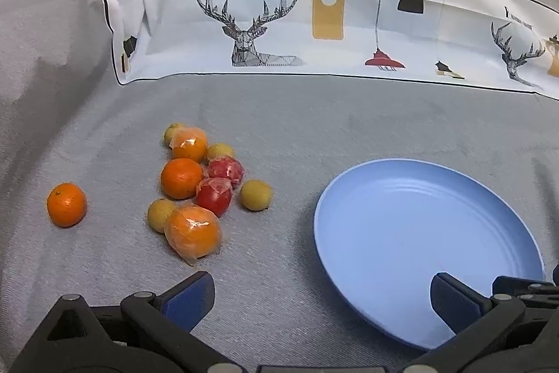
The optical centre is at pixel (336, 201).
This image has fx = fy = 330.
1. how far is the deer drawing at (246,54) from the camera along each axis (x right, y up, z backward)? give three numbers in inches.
(-5.5, 9.6, -21.0)
